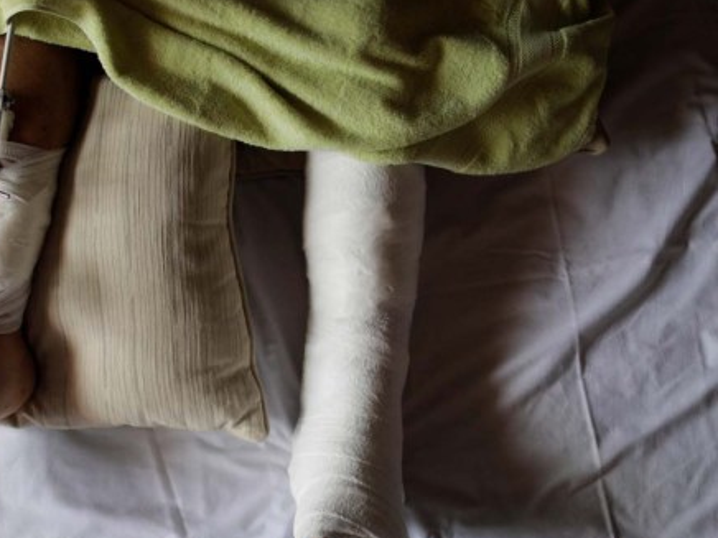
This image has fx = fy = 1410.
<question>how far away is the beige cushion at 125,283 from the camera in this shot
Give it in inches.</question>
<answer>62.9 in.</answer>
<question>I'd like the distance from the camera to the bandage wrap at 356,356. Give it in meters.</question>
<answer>1.618 m.</answer>
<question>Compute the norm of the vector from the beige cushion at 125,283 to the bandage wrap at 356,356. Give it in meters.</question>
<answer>0.278 m.</answer>
